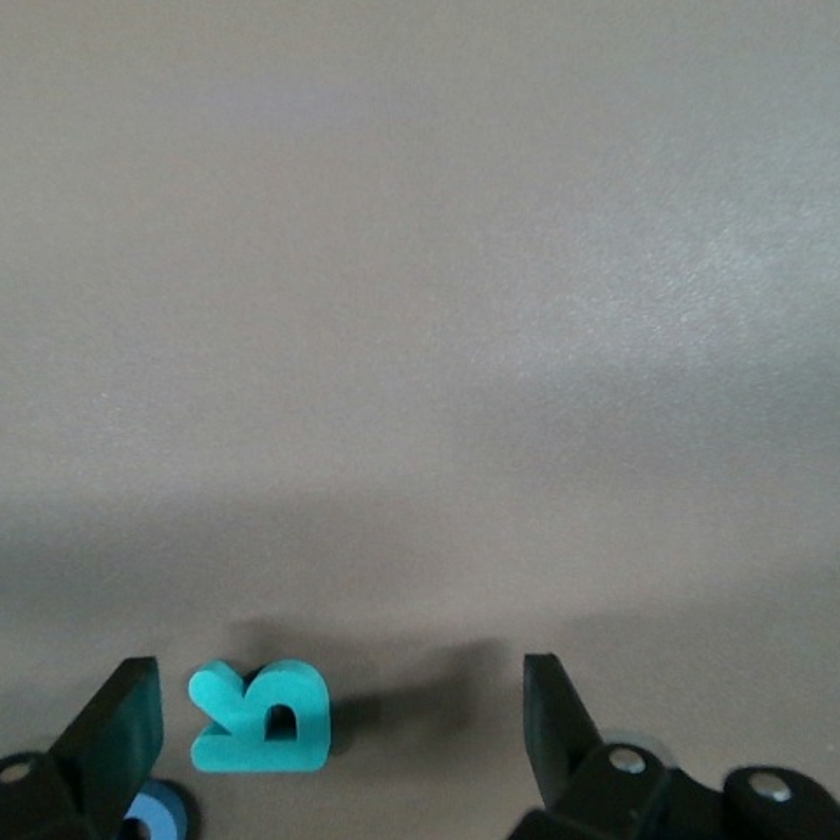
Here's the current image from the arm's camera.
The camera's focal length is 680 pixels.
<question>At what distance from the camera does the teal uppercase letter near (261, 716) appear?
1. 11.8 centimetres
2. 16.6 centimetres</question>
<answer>2.</answer>
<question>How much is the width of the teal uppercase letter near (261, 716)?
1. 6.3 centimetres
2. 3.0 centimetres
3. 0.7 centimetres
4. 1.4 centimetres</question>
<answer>2.</answer>
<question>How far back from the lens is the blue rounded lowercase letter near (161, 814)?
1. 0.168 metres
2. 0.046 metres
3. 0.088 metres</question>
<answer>1.</answer>
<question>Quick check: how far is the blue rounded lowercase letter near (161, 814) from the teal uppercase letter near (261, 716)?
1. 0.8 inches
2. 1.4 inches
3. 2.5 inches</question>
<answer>2.</answer>
